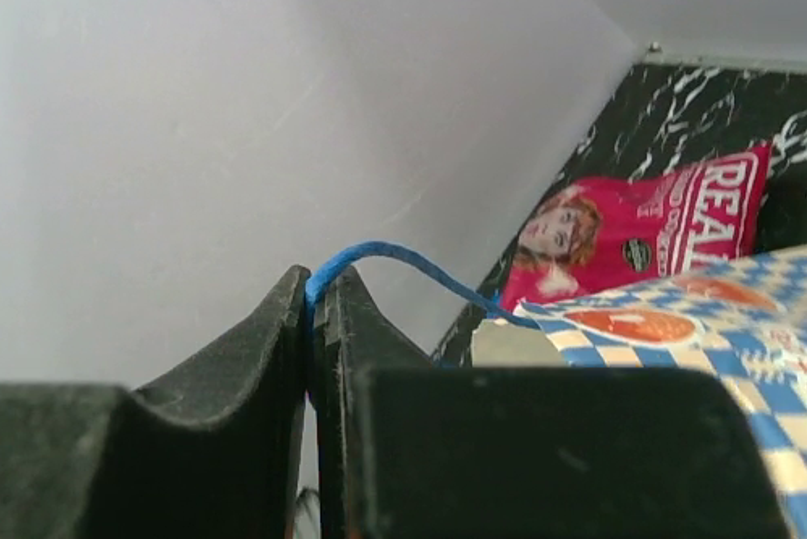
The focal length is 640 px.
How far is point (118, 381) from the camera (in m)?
0.732
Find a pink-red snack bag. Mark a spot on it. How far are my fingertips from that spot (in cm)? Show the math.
Where the fingertips would meet: pixel (317, 277), depth ~ 14.9 cm
Pink-red snack bag: pixel (607, 232), depth ~ 60.4 cm
Ahead = object depth - fingertip depth = 60.4 - 14.9 = 45.5 cm
Right of the fingertips ~ 25.1 cm
Down from the fingertips ~ 0.9 cm
Straight-line distance = sqrt(ahead**2 + right**2 + down**2) = sqrt(45.5**2 + 25.1**2 + 0.9**2) = 52.0 cm
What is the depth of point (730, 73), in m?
0.676
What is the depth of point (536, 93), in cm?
80.1
